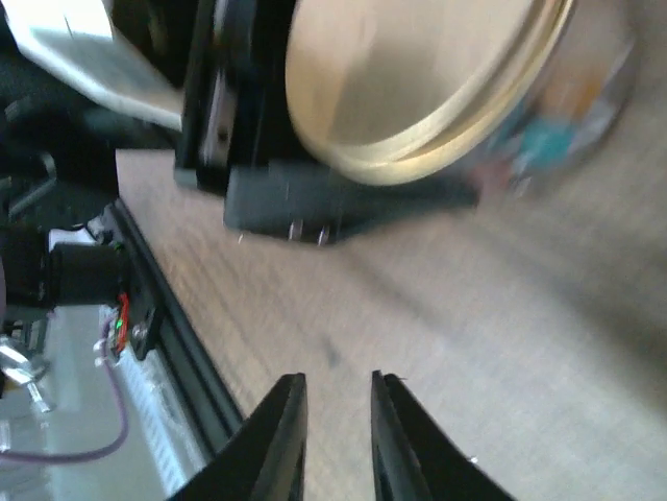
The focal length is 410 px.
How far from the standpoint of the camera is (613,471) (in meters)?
0.118

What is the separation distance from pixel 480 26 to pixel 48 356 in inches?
34.26

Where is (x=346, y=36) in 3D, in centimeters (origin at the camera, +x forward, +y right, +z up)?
(11.5, 0.4, 6.1)

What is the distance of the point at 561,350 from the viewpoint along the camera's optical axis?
0.130 meters

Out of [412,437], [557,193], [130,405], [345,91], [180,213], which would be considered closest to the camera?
[412,437]

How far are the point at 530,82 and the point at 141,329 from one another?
0.373 m

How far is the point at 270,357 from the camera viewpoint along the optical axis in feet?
0.799

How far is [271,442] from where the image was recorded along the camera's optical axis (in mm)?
61

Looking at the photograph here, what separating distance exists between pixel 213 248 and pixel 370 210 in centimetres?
19.9

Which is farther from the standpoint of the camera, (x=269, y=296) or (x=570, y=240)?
(x=269, y=296)

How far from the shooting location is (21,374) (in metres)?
0.694

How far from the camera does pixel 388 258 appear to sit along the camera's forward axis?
0.183 m

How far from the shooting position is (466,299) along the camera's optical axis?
0.508ft

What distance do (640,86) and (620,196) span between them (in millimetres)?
33

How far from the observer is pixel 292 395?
0.078 metres

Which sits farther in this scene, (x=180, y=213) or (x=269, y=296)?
(x=180, y=213)

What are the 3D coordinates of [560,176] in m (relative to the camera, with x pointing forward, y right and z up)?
(0.133, 0.075, 0.024)
